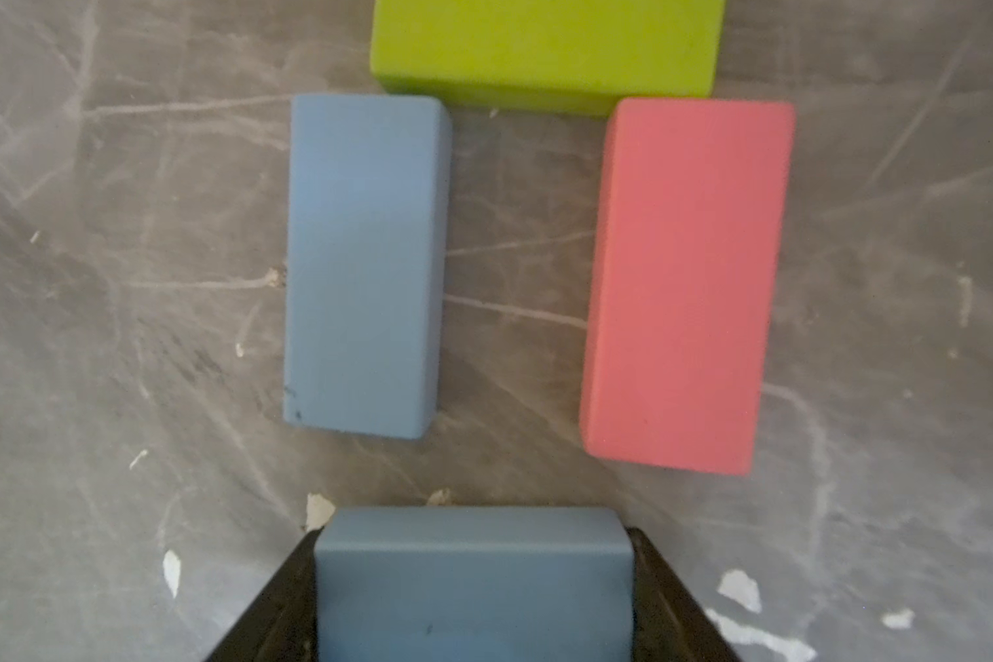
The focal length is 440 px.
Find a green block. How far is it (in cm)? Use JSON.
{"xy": [555, 9], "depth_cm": 6.7}
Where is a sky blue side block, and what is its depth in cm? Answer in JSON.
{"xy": [368, 200], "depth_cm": 7.2}
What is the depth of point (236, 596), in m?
0.096
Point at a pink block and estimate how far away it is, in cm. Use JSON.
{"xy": [695, 167], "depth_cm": 6.6}
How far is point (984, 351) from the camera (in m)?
0.077
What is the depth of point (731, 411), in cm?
7.0
